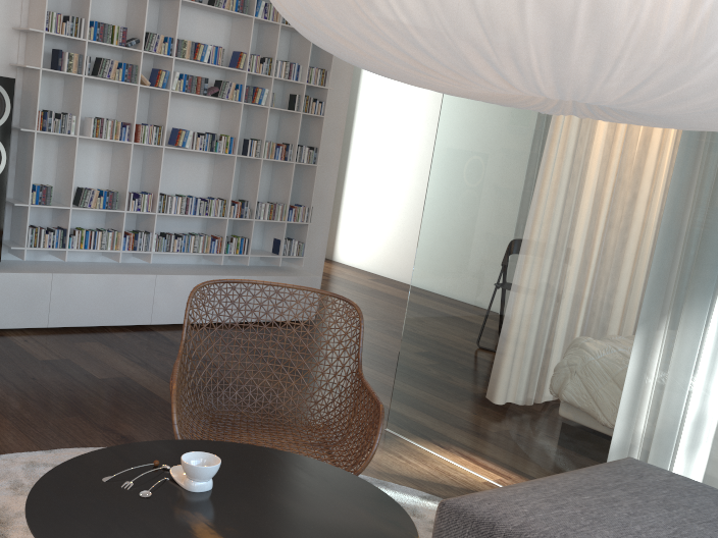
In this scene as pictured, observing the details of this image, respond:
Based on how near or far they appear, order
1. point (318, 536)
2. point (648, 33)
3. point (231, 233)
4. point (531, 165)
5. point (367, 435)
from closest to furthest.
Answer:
point (648, 33) → point (318, 536) → point (367, 435) → point (531, 165) → point (231, 233)

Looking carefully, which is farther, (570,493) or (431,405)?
(431,405)

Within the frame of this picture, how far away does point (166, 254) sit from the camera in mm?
5760

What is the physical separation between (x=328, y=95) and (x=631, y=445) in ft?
12.5

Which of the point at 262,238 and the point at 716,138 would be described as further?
the point at 262,238

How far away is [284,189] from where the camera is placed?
6.08 meters

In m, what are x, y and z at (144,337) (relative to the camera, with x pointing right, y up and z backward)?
(-1.23, -0.40, -5.14)

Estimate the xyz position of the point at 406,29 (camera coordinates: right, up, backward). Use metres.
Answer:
(0.09, 0.43, -1.65)

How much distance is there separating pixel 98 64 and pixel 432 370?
2.59 metres

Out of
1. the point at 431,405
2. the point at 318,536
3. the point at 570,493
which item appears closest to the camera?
the point at 318,536

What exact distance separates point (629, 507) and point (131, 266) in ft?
12.4

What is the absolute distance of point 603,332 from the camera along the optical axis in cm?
335

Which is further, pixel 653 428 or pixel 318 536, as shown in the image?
pixel 653 428

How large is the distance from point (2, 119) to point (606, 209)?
3.03m

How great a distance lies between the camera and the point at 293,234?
20.7 ft

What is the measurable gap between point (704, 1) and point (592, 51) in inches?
7.8

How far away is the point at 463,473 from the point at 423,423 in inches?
12.9

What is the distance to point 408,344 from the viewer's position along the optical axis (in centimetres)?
408

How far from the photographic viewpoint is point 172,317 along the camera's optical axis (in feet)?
17.9

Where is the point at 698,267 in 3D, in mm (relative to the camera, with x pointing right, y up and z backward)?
(1151, 4, -3087)

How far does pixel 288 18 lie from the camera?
2027 millimetres

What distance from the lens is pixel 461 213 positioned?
152 inches

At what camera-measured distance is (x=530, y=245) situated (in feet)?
11.8
